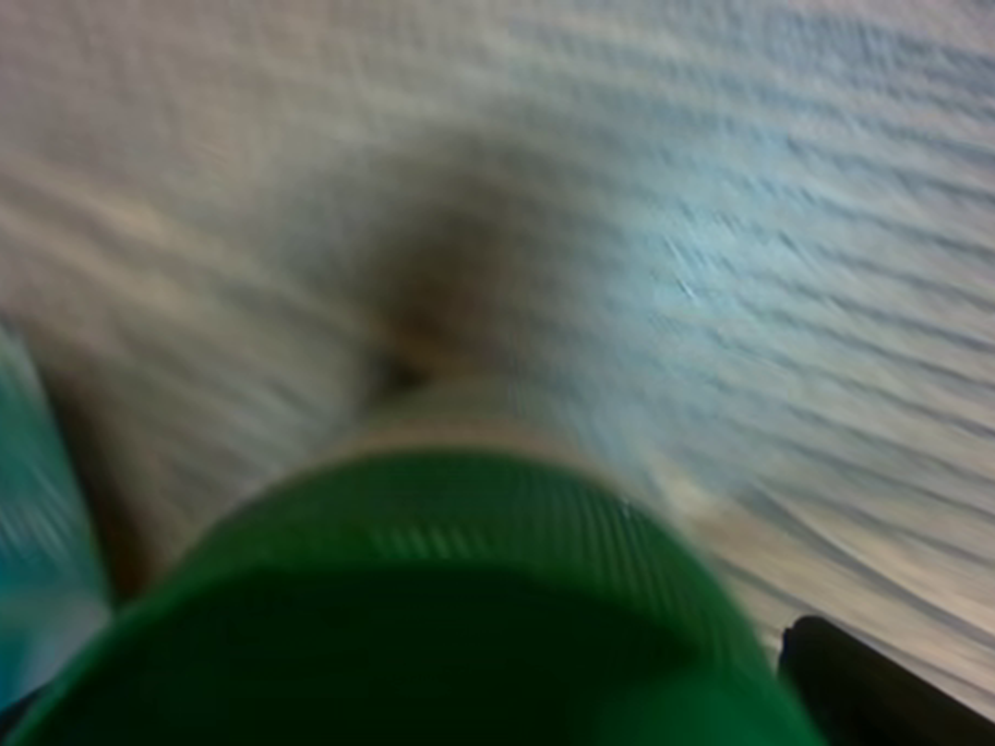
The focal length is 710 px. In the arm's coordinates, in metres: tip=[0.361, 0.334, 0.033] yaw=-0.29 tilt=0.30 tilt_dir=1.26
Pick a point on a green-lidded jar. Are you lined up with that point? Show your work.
Green-lidded jar: pixel (448, 620)
Going straight down, the gripper lands at: (501, 554)
Gap right in the image ~ -0.004 m
Gap up in the image ~ 0.018 m (as if seen from straight overhead; perspective puts the point's pixel below the landing spot)
Image right, in the arm's axes = (cos(yaw), sin(yaw)) = (cos(-0.29), sin(-0.29)) = (0.958, -0.286)
Image up, in the arm's axes = (-sin(yaw), cos(yaw)) = (0.286, 0.958)
Move = gap right * image right + gap up * image up = -0.004 * (0.958, -0.286) + 0.018 * (0.286, 0.958) = (0.001, 0.018) m
Goal = tip + move = (0.361, 0.334) + (0.001, 0.018) = (0.362, 0.352) m
Distance to move = sqrt(0.001**2 + 0.018**2) = 0.018 m
Lined up (within 0.02 m)? 0.018 < 0.02, so yes
